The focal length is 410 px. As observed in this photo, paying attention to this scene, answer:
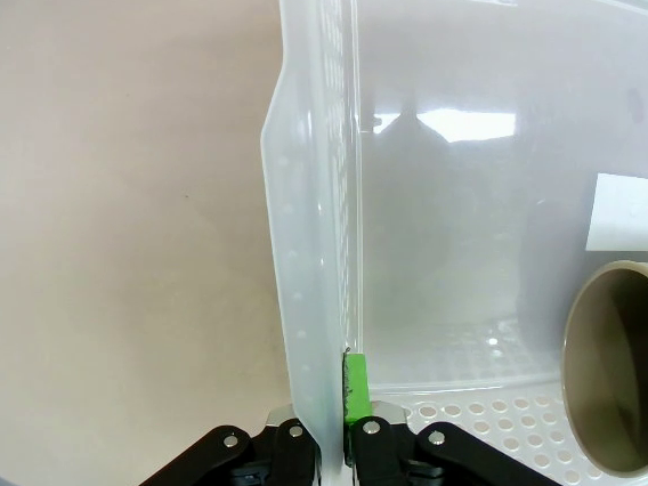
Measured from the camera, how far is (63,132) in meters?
0.168

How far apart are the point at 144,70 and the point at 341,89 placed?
8.6cm

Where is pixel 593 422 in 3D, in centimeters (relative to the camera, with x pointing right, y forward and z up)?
(13.1, 15.8, -8.6)

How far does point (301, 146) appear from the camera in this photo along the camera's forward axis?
0.078 meters

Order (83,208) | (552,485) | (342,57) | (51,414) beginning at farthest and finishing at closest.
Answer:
(51,414), (83,208), (342,57), (552,485)

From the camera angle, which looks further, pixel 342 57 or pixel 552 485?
pixel 342 57

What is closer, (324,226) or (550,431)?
(324,226)

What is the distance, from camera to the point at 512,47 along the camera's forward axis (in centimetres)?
13.4

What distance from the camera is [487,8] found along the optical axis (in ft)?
0.430

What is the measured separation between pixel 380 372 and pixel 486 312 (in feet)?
0.193

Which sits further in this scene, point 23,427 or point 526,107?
point 23,427

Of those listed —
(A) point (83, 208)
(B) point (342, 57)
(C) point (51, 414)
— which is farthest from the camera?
(C) point (51, 414)

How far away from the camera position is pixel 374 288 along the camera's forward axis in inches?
7.02

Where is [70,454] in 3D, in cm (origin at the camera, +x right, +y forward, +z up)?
(-21.5, 27.0, -17.6)

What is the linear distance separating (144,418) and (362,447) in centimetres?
20.3

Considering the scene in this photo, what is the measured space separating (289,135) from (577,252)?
0.150 m

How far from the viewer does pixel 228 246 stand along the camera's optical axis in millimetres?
182

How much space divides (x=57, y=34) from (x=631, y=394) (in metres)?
0.334

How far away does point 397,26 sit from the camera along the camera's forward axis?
5.41 inches

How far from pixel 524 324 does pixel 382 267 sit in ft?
0.249

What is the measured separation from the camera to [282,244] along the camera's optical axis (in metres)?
0.083

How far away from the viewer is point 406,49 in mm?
140

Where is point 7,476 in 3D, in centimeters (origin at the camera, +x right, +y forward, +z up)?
(-37.2, 32.2, -26.8)
